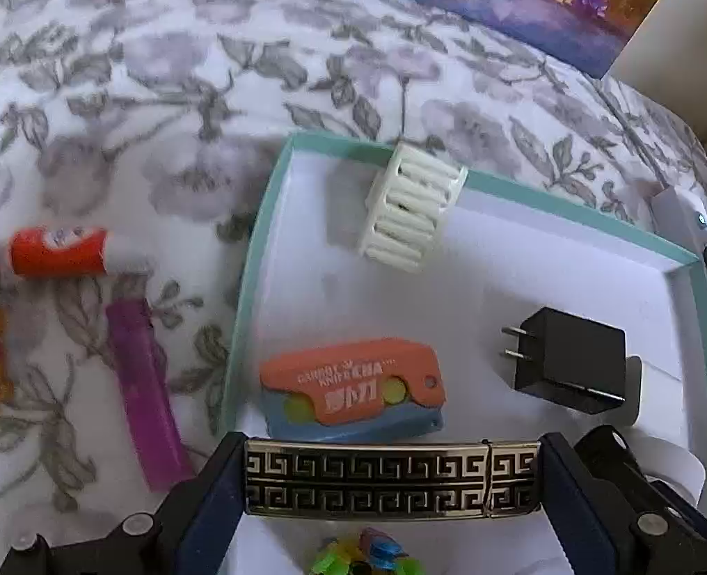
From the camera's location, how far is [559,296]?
8.79 inches

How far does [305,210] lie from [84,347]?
12.4cm

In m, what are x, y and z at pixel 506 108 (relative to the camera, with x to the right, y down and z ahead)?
(0.110, -0.136, 0.283)

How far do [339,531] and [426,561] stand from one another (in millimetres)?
41

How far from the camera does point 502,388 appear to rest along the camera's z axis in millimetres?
193

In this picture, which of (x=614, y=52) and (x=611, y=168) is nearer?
(x=611, y=168)

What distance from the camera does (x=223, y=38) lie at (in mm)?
242

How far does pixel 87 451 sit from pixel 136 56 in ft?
0.76

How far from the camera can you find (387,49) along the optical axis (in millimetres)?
281

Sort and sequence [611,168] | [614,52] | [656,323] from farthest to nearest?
[614,52] → [611,168] → [656,323]

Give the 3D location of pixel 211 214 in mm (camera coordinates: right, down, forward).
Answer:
(-70, -37, 200)

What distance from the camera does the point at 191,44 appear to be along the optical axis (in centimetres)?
23.0

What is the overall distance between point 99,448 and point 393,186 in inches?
6.45

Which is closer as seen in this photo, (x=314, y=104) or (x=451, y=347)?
(x=451, y=347)

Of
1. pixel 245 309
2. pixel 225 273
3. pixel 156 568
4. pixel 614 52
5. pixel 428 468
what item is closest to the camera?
pixel 156 568

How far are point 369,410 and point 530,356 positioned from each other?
8.5cm

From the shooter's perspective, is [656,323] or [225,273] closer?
[225,273]

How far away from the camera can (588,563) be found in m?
0.07

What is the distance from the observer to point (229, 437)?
0.11 meters

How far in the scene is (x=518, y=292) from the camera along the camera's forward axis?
0.22 meters

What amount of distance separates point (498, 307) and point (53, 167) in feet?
0.85

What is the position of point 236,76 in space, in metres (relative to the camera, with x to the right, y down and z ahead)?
(-0.075, -0.134, 0.239)

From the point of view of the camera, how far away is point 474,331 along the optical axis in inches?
7.94
